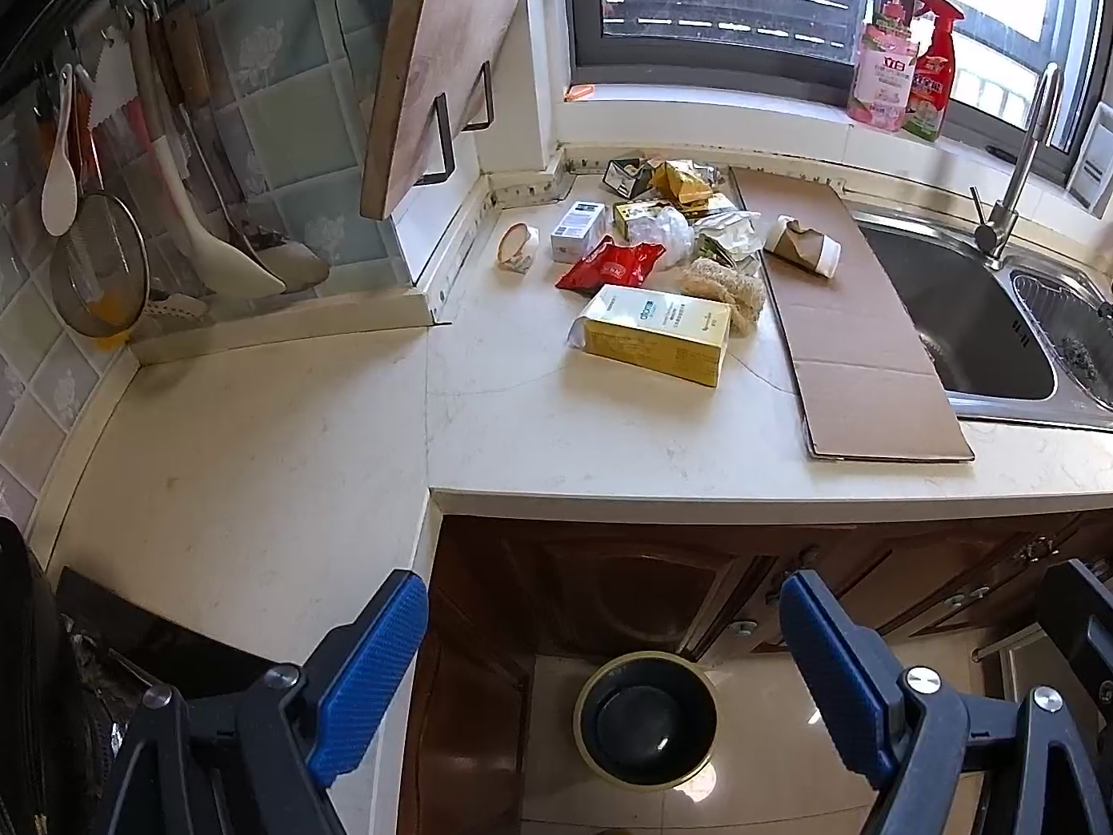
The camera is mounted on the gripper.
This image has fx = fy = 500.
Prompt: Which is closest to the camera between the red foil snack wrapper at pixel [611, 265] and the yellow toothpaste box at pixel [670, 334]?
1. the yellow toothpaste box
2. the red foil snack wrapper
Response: 1

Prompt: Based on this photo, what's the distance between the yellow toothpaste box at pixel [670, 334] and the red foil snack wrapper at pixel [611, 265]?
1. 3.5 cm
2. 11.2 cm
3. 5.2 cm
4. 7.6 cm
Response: 2

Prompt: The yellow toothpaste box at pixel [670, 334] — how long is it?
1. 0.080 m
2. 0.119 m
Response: 2

